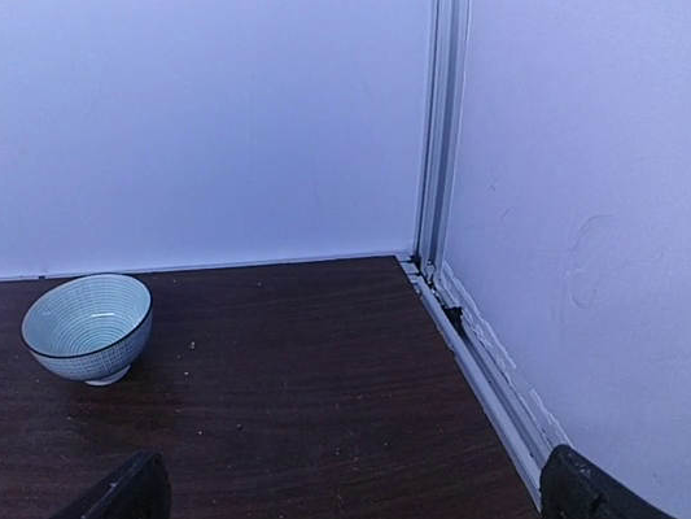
Operator: Which is more close to camera, the spot at (109, 421) or the spot at (230, 193)?
Robot: the spot at (109, 421)
Operator: How far from the spot at (210, 423) is the spot at (355, 48)?
Robot: roughly 38.4 cm
Operator: What's the camera's distance to the spot at (210, 423)?
Robot: roughly 28.8 cm
Operator: Depth reading at the spot at (158, 398)?
Robot: roughly 30.3 cm
Operator: Compute the depth of the spot at (355, 48) in camera coordinates.
Robot: roughly 43.1 cm
Operator: What's the length of the vector from the spot at (643, 144) to the spot at (218, 190)?
Robot: roughly 41.2 cm
